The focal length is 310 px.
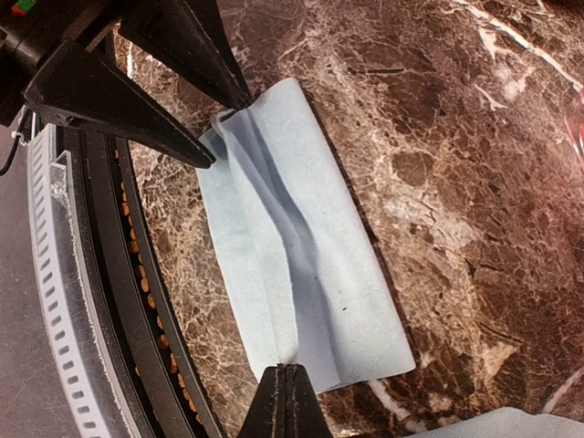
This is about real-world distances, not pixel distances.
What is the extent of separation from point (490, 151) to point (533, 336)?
0.256 ft

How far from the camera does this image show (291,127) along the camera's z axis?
0.441 feet

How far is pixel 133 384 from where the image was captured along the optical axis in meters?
0.147

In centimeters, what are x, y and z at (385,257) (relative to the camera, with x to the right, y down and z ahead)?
(4.0, 1.5, 11.7)

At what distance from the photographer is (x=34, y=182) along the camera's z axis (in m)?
0.210

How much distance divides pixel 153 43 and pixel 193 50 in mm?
25

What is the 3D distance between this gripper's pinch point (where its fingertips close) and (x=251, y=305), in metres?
0.042

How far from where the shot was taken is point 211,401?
130 mm

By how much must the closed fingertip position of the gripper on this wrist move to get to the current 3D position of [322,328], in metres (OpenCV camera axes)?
(0.015, -0.009, 0.024)

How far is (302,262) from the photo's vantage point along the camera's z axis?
0.124 meters

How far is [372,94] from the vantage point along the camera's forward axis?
0.130m

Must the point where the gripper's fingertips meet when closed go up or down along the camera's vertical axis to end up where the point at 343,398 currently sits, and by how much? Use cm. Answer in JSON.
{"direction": "down", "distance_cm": 2.1}

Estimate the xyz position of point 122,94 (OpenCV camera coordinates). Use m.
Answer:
(-0.050, -0.039, 0.083)

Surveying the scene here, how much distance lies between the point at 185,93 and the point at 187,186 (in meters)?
0.059

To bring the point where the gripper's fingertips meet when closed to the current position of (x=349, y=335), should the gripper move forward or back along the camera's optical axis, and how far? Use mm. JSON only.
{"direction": "forward", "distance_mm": 20}

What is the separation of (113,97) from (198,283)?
3.61 inches

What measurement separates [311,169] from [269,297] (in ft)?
0.184

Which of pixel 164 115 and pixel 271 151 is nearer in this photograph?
pixel 164 115

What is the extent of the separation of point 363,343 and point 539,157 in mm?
108

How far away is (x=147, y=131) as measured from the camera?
97 mm

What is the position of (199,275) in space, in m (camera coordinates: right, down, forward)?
(-0.040, 0.026, 0.143)

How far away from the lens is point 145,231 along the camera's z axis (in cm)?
15.9

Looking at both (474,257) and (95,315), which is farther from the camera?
(95,315)

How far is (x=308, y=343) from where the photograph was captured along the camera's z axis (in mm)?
116

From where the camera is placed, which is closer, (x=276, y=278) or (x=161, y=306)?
(x=276, y=278)
